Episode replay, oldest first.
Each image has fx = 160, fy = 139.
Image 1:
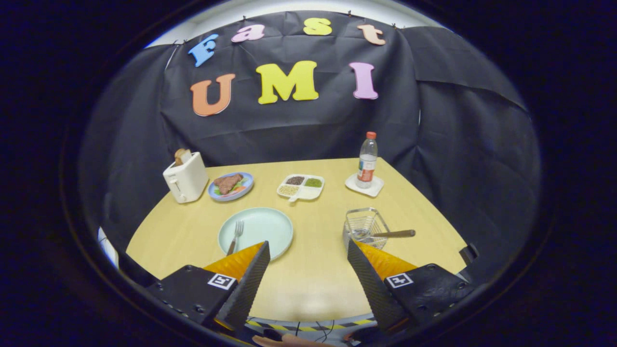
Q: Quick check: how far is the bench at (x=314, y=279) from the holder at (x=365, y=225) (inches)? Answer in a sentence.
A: That's roughly 7.7 in.
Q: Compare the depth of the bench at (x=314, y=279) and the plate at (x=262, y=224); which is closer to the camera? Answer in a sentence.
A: That would be the bench.
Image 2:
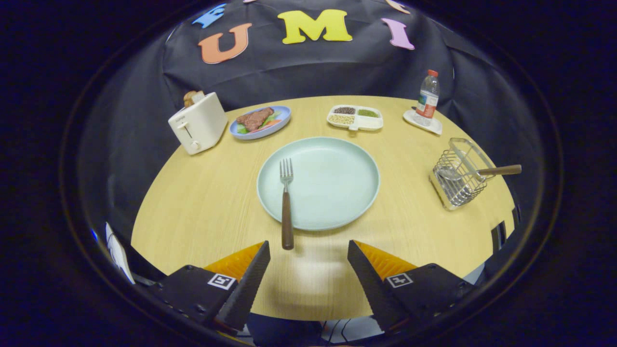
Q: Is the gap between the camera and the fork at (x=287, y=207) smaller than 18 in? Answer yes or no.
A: Yes.
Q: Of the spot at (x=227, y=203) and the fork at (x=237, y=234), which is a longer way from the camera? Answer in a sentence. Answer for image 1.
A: The more distant is the spot at (x=227, y=203).
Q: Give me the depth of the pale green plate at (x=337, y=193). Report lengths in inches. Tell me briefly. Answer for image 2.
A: 9.7 in.
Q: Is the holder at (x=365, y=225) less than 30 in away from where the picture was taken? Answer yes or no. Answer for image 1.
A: Yes.
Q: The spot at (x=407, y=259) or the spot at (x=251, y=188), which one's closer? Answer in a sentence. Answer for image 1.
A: The spot at (x=407, y=259) is in front.
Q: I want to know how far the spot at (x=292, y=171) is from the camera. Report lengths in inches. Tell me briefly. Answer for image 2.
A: Somewhere near 11.4 in.
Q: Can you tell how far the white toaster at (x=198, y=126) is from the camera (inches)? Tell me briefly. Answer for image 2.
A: Looks like 13.0 in.
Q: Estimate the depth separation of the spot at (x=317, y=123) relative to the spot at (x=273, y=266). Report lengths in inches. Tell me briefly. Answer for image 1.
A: By about 23.4 in.
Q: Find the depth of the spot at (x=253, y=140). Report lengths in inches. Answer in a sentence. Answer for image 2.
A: That's 16.1 in.
